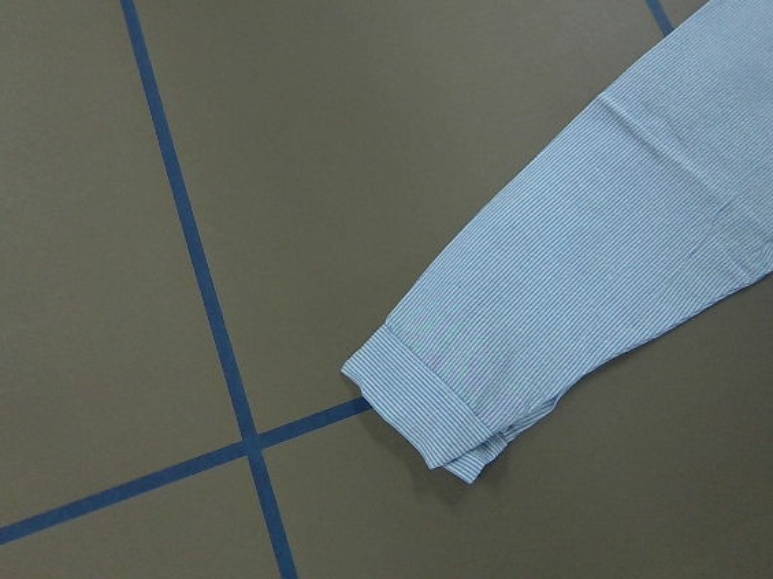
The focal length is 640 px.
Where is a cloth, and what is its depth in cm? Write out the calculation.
Pixel: (713, 160)
Endpoints: (576, 118), (724, 297)
Size in pixels = √((724 − 576)² + (297 − 118)²) = 232 px
Real size ≈ 17.1 cm
Depth = focal length × real size ÷ size in pixels = 640 × 17.1 ÷ 232 = 47.2 cm
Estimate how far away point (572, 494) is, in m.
0.421
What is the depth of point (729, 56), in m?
0.508
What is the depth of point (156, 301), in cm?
44.3
